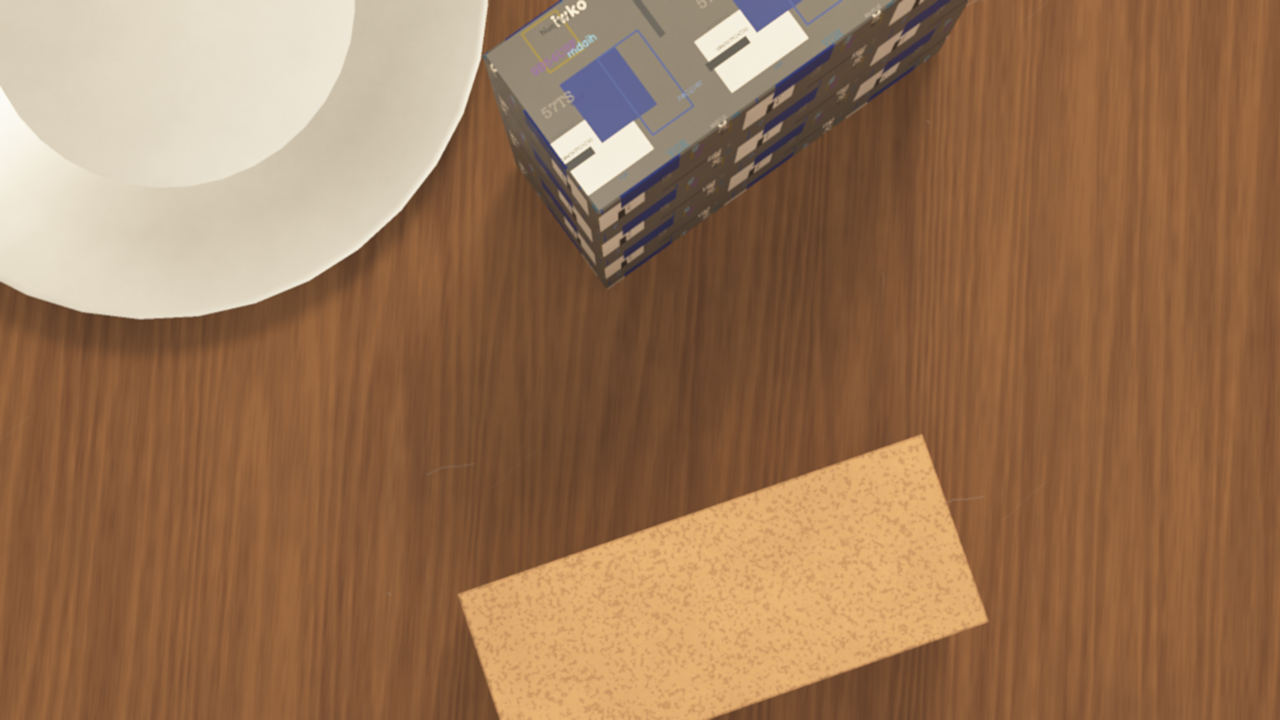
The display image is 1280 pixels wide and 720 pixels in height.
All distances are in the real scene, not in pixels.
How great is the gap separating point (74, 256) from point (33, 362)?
4.9 cm

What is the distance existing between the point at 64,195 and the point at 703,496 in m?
0.291

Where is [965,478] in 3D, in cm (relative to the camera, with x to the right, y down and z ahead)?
(13.4, 4.9, 90.5)

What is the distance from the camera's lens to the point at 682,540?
80.6cm

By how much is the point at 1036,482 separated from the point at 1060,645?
67 mm

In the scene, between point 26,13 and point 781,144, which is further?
point 26,13

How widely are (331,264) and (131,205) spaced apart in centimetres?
9.1

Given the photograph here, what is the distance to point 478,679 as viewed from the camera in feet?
2.945

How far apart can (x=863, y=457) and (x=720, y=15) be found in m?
0.182

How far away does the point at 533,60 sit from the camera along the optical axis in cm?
71.8

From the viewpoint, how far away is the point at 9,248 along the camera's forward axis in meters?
0.894

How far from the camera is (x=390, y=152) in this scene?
90.0 centimetres

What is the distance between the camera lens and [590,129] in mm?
716

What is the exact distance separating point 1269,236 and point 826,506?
245 millimetres

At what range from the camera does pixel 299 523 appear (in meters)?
0.903

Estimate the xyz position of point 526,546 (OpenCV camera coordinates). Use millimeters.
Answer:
(-47, 76, 903)

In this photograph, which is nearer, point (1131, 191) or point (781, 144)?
point (781, 144)

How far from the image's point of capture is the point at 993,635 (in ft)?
2.951

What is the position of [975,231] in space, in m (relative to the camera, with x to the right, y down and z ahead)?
(0.139, -0.053, 0.915)

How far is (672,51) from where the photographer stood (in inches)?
28.29
